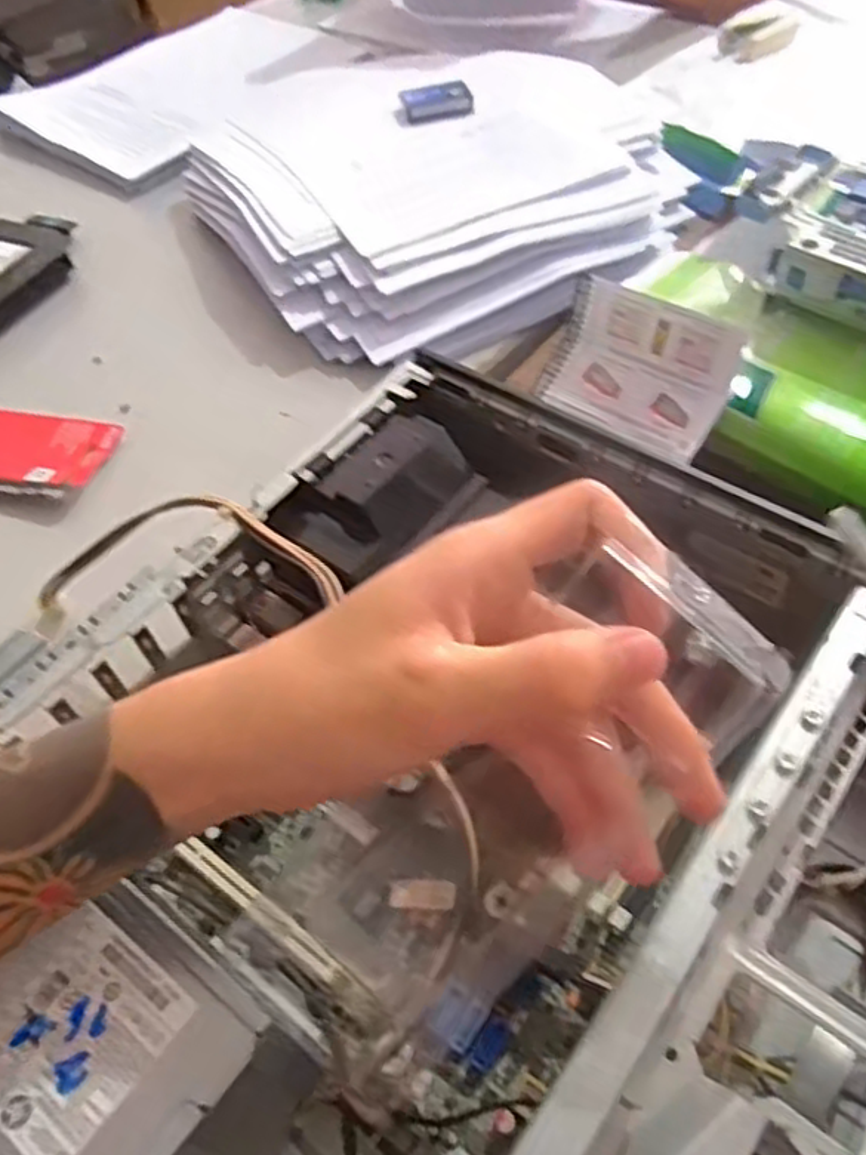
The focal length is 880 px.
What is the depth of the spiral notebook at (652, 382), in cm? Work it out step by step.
Opposite edges: (566, 332), (726, 404)
Actual size ≈ 9.6 cm
Apparent size = sqrt((726 - 566)^2 + (404 - 332)^2) = 175 px
Distance = focal length * actual size / apparent size = 880 * 9.6 / 175 = 48.3 cm
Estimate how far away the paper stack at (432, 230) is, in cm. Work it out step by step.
Opposite edges: (208, 227), (682, 170)
Actual size ≈ 35.6 cm
Apparent size = sqrt((682 - 208)^2 + (227 - 170)^2) = 477 px
Distance = focal length * actual size / apparent size = 880 * 35.6 / 477 = 65.7 cm
